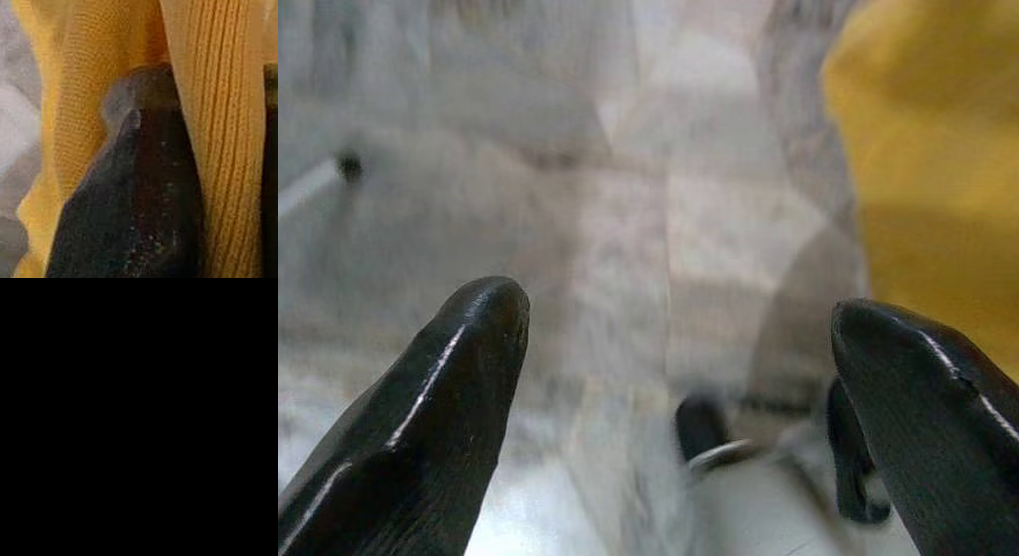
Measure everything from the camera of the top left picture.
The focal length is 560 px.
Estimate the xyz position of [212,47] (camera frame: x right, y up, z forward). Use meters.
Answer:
(0.009, 0.011, 0.068)

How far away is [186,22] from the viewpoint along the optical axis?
70 mm

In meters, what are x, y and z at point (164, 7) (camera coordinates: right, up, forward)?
(0.004, 0.018, 0.076)

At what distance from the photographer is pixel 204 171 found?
0.209 feet

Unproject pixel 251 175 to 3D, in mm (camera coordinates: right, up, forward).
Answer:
(13, -4, 63)

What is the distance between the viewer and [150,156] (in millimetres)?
63

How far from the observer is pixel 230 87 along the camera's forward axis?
66mm

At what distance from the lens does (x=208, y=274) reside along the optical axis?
2.40 inches

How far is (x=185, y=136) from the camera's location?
6.7cm

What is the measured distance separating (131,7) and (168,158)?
0.159 feet

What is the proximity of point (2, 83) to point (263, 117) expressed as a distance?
655 mm

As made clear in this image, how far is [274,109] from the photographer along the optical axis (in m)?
0.070

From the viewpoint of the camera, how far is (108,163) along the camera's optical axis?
2.60 inches

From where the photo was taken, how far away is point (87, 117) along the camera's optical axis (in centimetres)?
10.3
